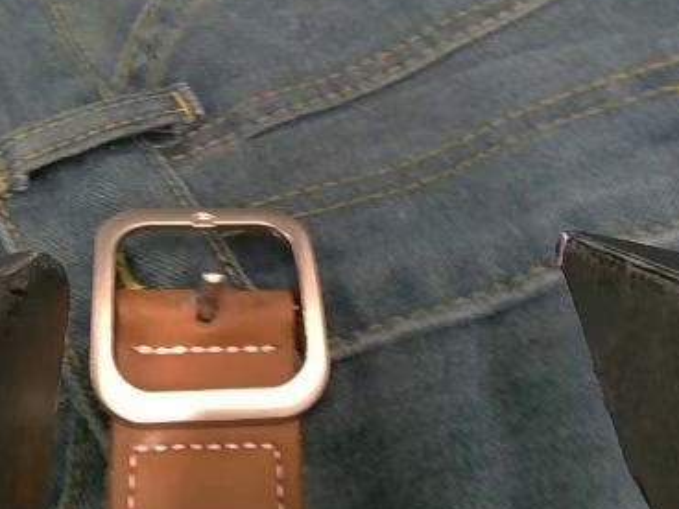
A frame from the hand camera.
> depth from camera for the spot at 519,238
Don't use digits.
One hundred forty-three millimetres.
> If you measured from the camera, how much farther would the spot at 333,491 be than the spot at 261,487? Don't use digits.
Twenty millimetres.
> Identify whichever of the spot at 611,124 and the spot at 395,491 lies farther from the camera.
The spot at 611,124.
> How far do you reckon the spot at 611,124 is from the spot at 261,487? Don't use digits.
One hundred six millimetres.
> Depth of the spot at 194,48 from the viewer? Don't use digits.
One hundred seventy-four millimetres.
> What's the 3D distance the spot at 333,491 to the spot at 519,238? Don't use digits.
Fifty-eight millimetres.
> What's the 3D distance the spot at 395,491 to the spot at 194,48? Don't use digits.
One hundred twelve millimetres.
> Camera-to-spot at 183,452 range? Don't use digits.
One hundred seven millimetres.
